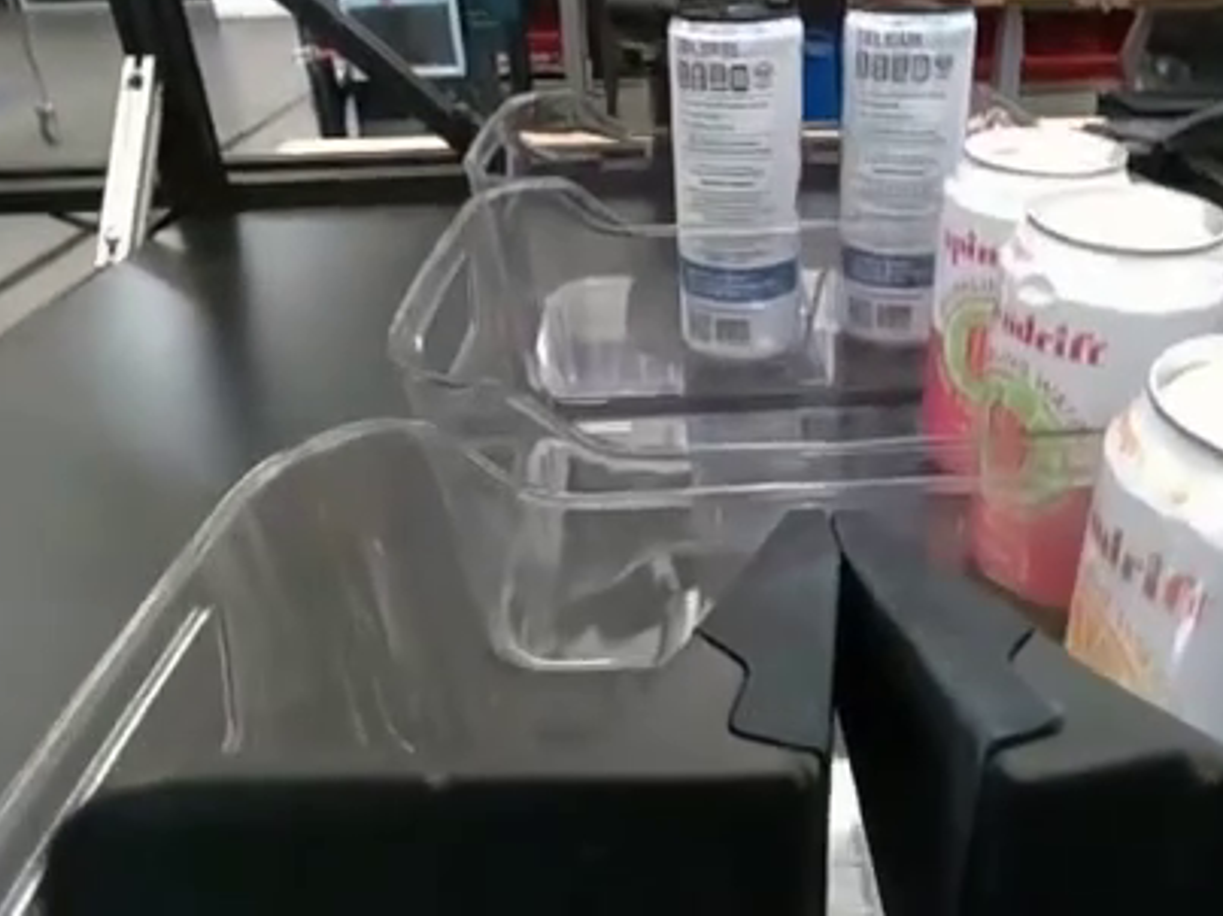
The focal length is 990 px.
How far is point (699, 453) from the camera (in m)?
0.409
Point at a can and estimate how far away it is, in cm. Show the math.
Location: (732, 37)
Edges: (735, 1), (735, 356)
Apparent size = 356 − 1 = 355 px
True size ≈ 15.8 cm
Depth = focal length × true size / apparent size = 990 × 15.8 / 355 = 44.1 cm
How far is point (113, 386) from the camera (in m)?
0.476
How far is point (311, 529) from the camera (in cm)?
22.0
